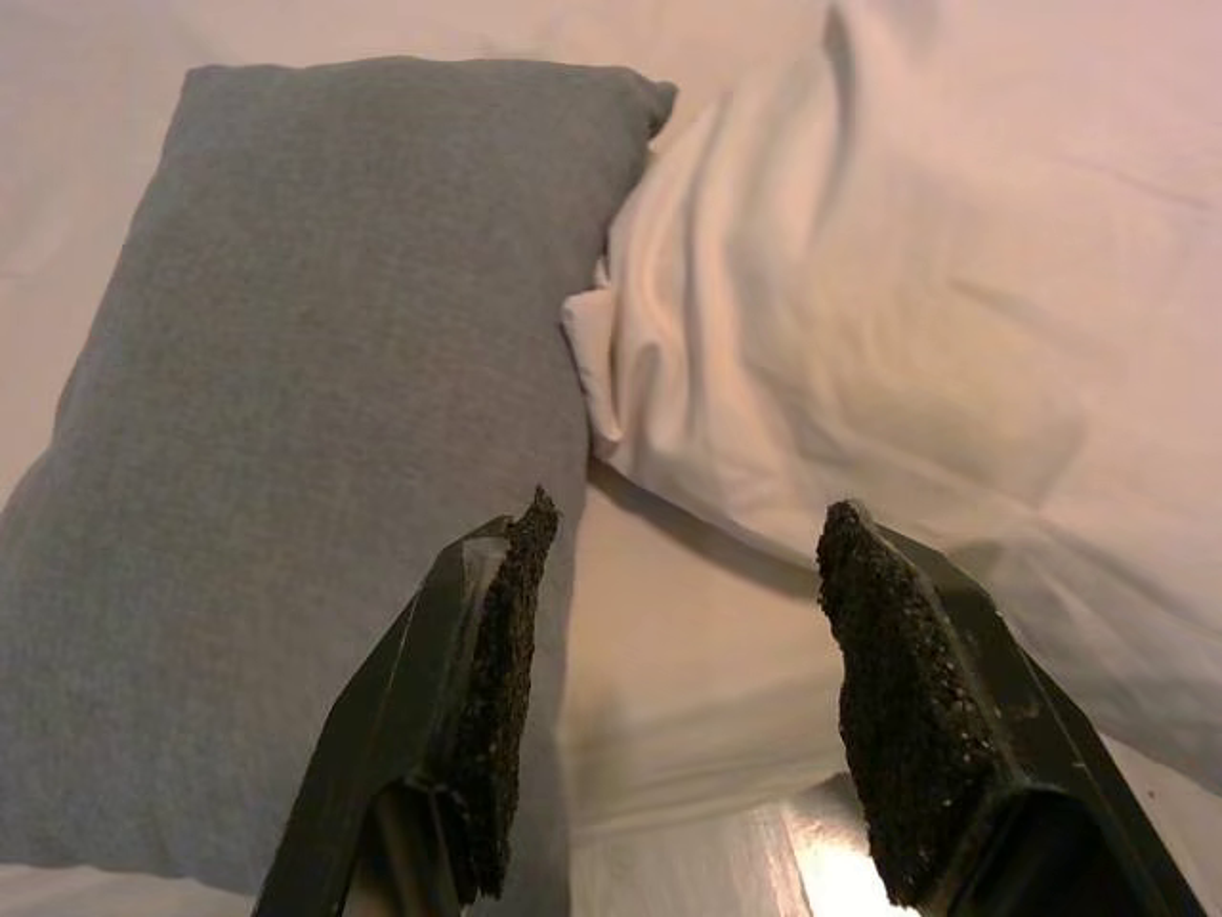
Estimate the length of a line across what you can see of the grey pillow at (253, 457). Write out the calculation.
Physical size ≈ 19.9 cm
Endpoints: (52, 431), (584, 502)
Size in pixels = √((584 - 52)² + (502 - 431)²) = 537 px
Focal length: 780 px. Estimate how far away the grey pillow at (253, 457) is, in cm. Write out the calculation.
Depth = focal length · physical size / size in pixels = 780 · 19.9 / 537 = 28.9 cm
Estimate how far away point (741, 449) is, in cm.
29.5
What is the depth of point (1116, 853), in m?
0.061
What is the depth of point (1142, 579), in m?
0.229
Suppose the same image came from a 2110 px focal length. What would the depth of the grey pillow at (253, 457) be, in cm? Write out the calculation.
Depth = focal length · physical size / size in pixels = 2110 · 19.9 / 537 = 78.2 cm
